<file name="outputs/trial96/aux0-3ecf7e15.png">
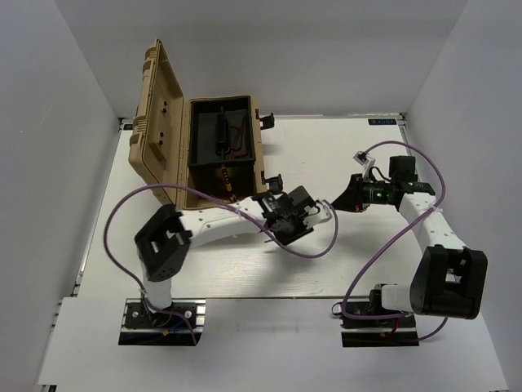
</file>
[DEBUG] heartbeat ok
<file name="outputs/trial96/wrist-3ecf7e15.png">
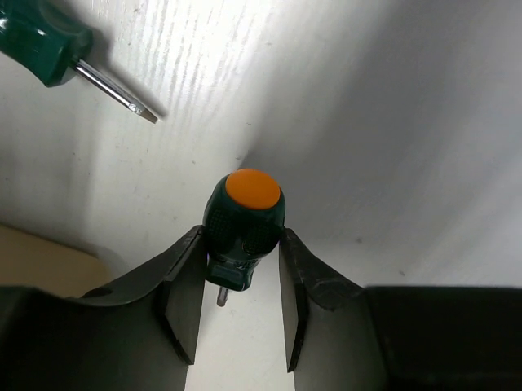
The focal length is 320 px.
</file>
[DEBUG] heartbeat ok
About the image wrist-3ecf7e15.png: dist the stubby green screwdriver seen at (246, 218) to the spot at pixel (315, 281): 1.8 in
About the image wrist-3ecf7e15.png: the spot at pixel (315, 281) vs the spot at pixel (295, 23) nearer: The spot at pixel (315, 281)
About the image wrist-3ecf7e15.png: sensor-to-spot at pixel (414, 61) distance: 4.9 in
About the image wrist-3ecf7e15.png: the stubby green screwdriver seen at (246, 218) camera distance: 4.8 in
